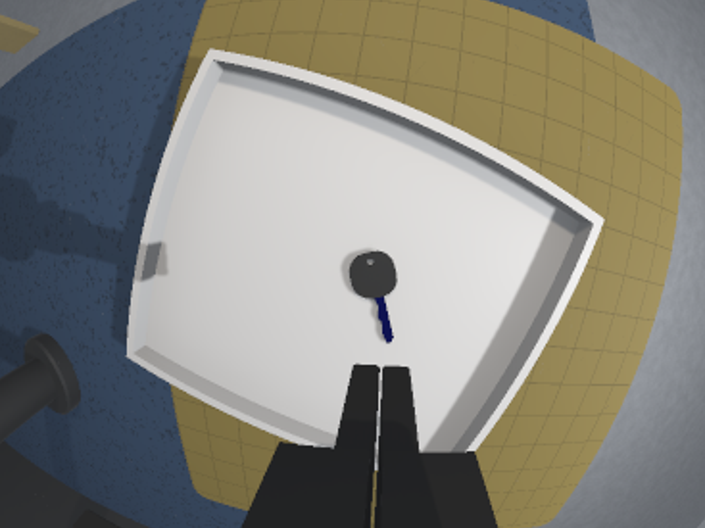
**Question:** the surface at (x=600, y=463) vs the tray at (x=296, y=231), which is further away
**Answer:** The surface at (x=600, y=463).

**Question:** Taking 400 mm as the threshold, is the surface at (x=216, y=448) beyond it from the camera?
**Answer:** No.

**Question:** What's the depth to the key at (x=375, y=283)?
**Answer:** About 184 mm.

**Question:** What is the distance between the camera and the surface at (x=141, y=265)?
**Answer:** About 181 mm.

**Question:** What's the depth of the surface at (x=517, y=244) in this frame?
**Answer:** About 176 mm.

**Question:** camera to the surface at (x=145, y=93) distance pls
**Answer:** About 180 mm.

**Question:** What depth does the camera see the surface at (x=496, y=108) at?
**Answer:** About 166 mm.

